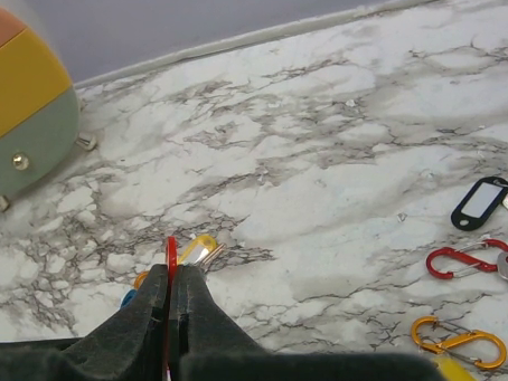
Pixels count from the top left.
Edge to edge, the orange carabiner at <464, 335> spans 1.9 cm.
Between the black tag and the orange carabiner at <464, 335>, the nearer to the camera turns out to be the orange carabiner.
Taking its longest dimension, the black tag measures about 4.7 cm.
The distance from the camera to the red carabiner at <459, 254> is 29.5 cm.
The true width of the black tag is 2.1 cm.
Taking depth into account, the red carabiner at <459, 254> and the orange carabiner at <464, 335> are 5.7 cm apart.
